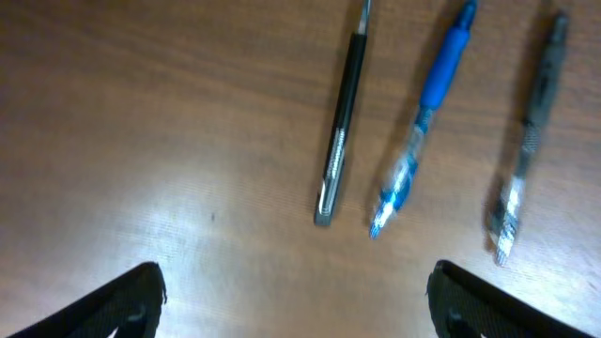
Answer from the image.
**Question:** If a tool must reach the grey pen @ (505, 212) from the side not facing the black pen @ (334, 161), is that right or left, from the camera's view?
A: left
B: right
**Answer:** B

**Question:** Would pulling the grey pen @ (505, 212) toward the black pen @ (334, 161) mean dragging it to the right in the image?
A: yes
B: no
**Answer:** B

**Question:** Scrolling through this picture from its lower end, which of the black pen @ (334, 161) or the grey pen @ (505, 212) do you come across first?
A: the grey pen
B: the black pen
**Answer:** A

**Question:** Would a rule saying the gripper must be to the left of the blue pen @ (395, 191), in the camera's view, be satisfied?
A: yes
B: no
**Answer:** A

